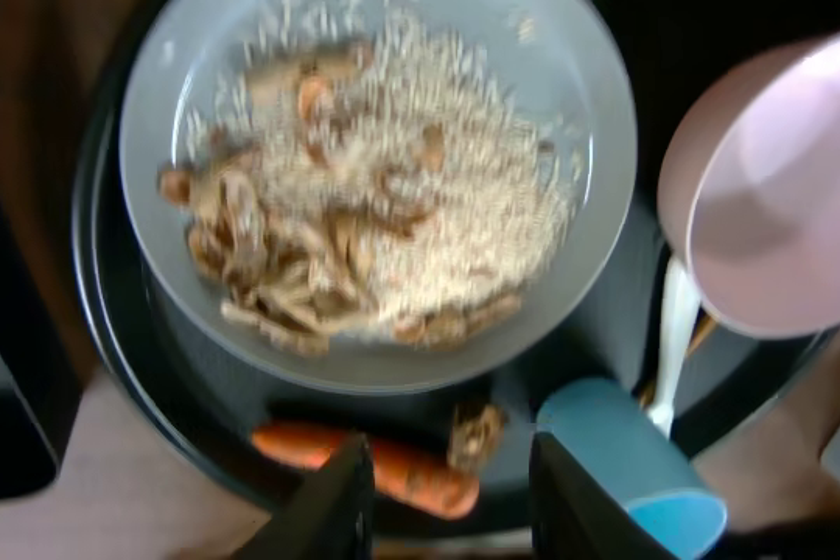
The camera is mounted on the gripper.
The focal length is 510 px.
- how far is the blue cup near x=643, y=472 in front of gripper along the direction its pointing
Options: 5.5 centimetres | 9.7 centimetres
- 9.7 centimetres
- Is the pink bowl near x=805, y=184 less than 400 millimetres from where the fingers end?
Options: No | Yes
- Yes
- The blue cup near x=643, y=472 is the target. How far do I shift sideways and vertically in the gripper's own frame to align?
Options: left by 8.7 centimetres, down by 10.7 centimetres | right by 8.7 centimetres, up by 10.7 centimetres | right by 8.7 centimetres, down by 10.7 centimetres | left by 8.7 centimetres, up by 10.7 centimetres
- right by 8.7 centimetres, down by 10.7 centimetres
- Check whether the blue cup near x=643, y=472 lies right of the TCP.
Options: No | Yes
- Yes
